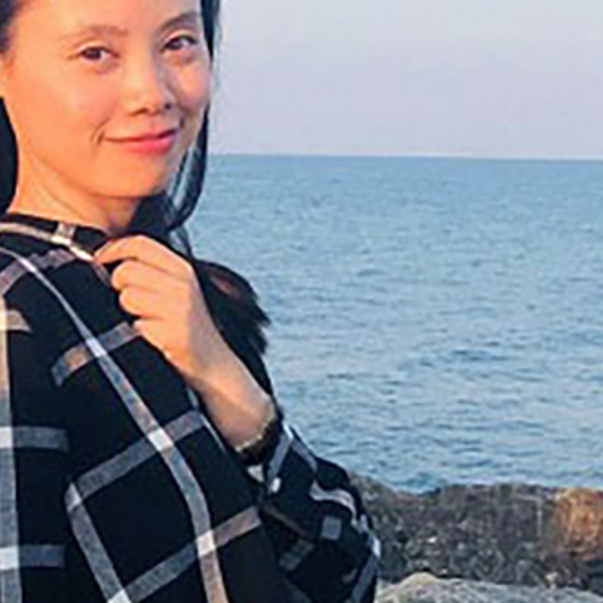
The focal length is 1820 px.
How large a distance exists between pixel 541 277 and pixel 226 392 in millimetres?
63340

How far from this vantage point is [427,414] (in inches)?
1228

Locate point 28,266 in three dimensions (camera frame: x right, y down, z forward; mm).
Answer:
(-351, -44, 2344)

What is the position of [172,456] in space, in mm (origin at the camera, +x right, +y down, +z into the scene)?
(-163, 196, 2300)

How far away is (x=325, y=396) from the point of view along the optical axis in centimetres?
3290

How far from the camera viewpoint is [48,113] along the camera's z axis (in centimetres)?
248

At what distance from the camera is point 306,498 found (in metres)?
2.64

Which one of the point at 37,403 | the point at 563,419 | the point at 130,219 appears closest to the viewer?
the point at 37,403

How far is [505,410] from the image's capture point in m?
31.9

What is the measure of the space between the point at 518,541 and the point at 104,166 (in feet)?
30.3

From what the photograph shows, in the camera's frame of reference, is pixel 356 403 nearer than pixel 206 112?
No

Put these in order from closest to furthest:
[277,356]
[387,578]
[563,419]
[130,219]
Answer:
[130,219]
[387,578]
[563,419]
[277,356]

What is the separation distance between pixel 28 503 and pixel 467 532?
31.1ft

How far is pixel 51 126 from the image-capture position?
2486mm

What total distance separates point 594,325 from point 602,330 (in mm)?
1415

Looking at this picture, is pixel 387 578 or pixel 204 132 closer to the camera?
pixel 204 132

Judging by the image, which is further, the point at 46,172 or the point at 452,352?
the point at 452,352

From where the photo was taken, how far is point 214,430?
2.43 m

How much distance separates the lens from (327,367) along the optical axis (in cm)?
3741

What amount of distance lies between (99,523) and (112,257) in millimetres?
407

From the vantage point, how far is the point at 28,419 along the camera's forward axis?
218 cm

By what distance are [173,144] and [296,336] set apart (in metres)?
40.0

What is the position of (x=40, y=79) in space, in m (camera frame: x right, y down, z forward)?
(-0.35, -0.30, 2.48)
